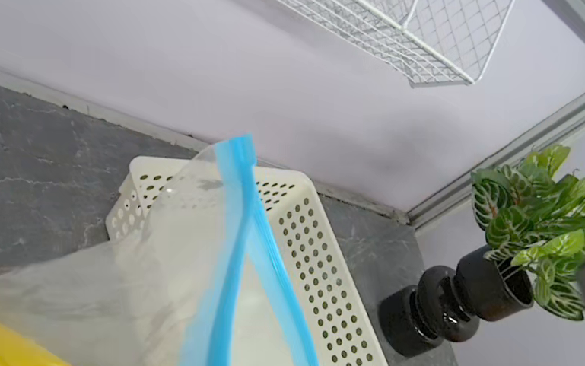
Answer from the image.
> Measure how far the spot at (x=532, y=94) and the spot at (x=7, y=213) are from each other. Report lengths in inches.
About 28.6 inches apart.
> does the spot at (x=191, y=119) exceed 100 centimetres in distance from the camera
no
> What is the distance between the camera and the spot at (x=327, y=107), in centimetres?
I'd say 72.7 centimetres.
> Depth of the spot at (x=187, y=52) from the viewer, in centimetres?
Approximately 59.5 centimetres.
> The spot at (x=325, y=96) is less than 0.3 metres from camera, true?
no
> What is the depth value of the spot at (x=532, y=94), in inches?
The camera is 32.3 inches from the spot at (x=532, y=94).
